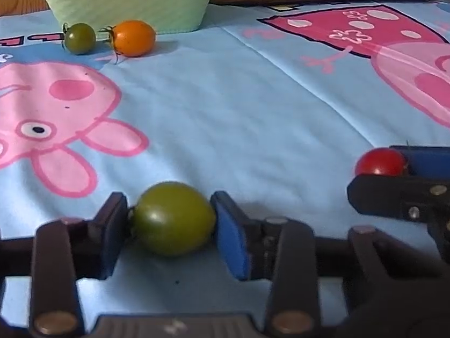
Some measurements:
[request] Is it false that the orange tomato at column 132, row 37 sits right of the photo's centre?
[reply] Yes
[request] Which way should the wrist camera pan, left or right, to bring the orange tomato at column 132, row 37 to the middle of the image?
[reply] Left
